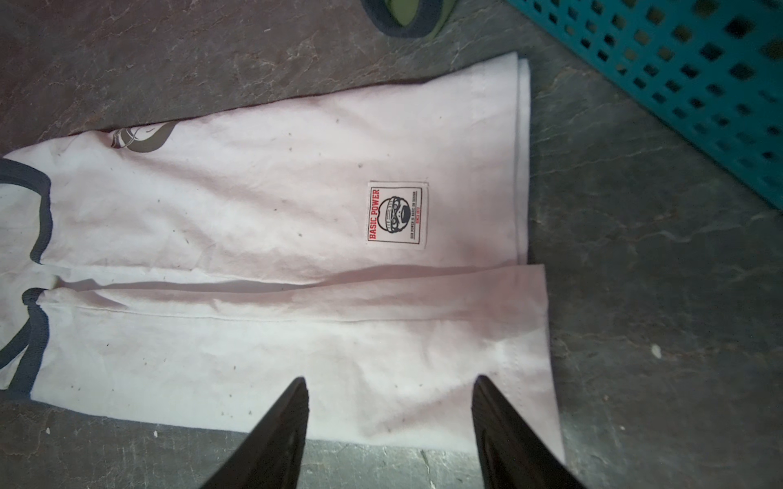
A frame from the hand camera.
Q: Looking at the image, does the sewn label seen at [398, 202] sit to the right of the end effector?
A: yes
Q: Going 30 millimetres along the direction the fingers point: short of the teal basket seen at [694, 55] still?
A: yes
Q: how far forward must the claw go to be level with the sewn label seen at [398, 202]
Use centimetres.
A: 11.0 centimetres
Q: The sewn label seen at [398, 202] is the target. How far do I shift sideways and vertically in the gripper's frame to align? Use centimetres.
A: 1.0 centimetres to the right, 2.5 centimetres up
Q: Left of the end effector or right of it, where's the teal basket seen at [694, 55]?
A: right
